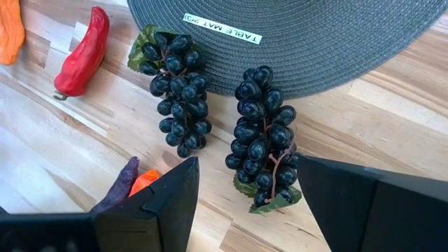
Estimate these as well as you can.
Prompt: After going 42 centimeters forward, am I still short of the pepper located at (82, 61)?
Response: No.

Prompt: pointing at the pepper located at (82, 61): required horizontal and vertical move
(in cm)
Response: 20.0 left, then 3.2 up

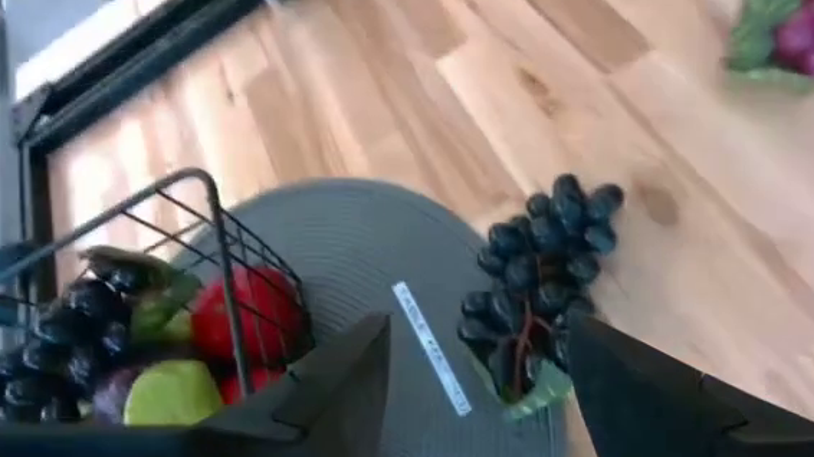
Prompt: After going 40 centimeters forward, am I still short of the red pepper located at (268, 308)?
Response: No.

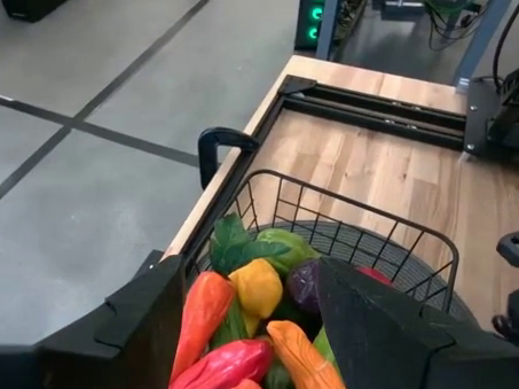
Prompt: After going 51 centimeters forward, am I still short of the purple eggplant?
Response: No.

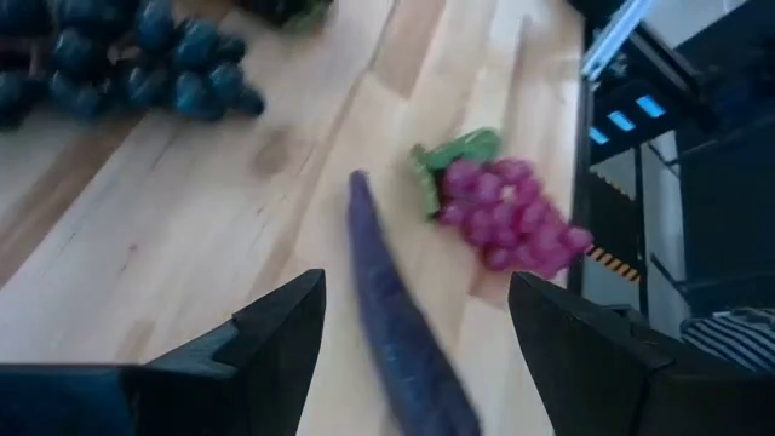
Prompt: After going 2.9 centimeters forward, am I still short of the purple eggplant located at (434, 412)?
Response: Yes.

